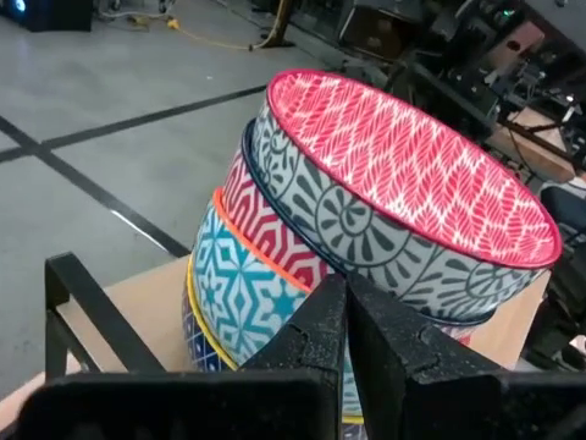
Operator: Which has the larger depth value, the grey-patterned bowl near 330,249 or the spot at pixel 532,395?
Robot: That's the grey-patterned bowl near 330,249.
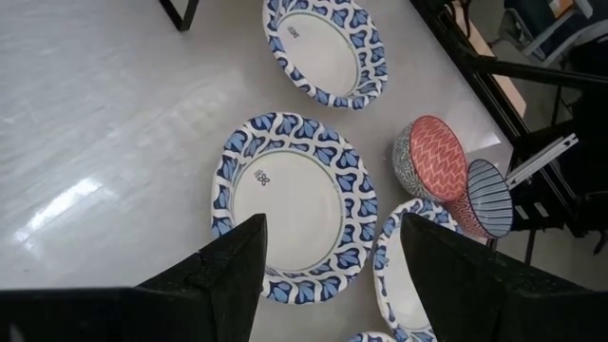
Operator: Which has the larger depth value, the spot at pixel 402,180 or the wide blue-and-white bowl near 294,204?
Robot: That's the spot at pixel 402,180.
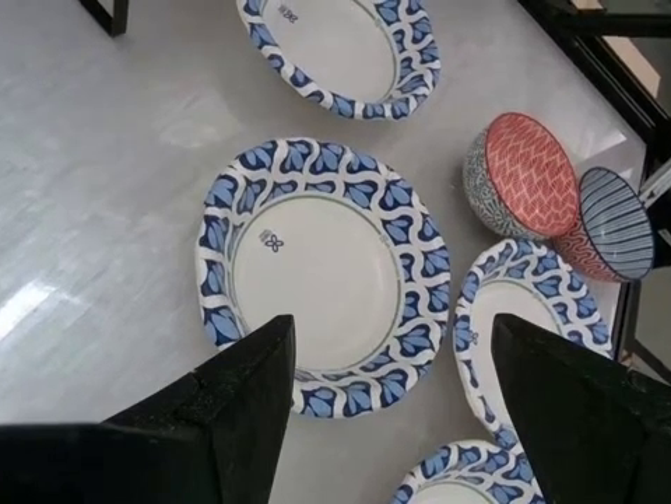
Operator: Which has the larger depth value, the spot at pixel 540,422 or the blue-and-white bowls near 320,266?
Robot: That's the blue-and-white bowls near 320,266.
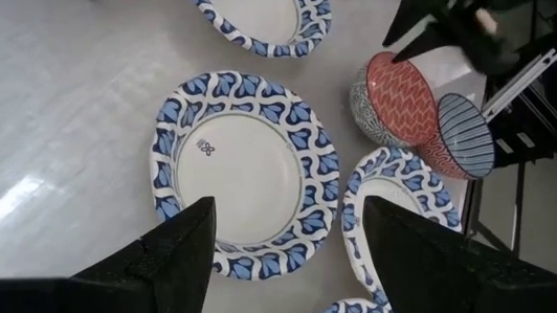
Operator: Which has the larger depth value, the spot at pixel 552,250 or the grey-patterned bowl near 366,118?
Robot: That's the spot at pixel 552,250.
